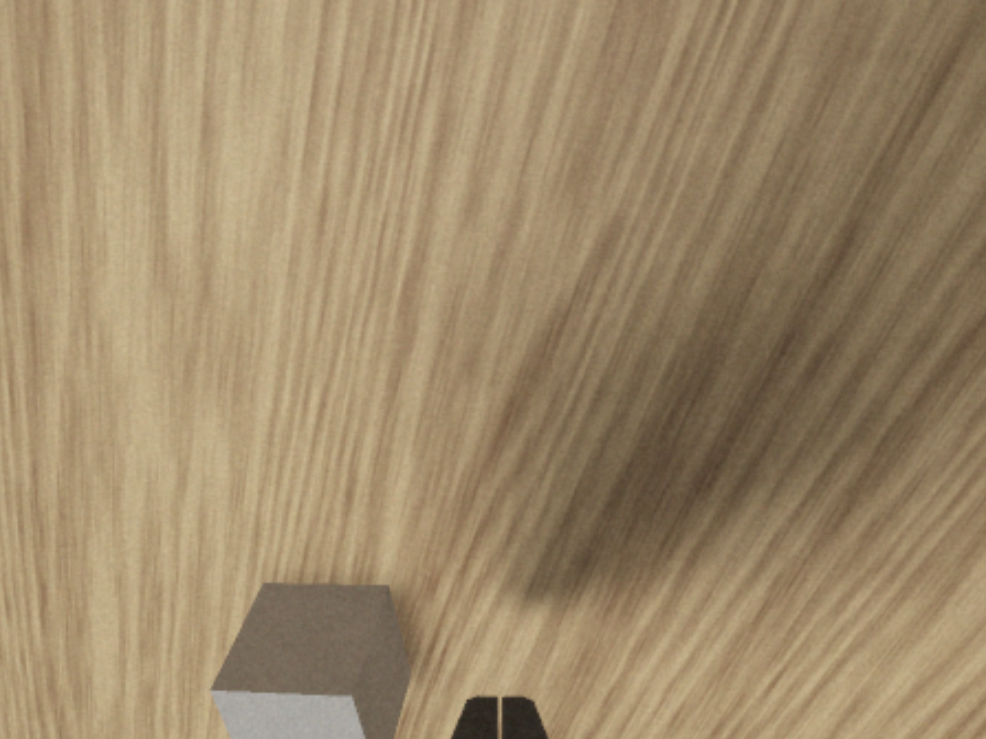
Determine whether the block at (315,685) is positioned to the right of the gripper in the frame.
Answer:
no
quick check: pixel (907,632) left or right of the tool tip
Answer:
right
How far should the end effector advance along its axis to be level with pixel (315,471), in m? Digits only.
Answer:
0.019
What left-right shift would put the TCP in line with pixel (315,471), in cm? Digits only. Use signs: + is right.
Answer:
-3.4
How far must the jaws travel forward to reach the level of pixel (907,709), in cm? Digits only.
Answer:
1.9
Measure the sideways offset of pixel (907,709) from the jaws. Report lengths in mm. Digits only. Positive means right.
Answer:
81
